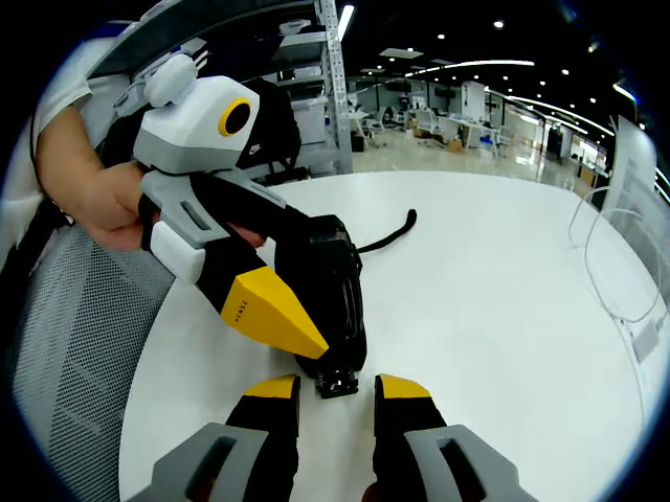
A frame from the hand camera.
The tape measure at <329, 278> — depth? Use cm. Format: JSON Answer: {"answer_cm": 11.4}
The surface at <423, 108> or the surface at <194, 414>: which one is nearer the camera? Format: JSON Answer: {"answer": "surface at <194, 414>"}
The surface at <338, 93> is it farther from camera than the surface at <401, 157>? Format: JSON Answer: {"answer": false}
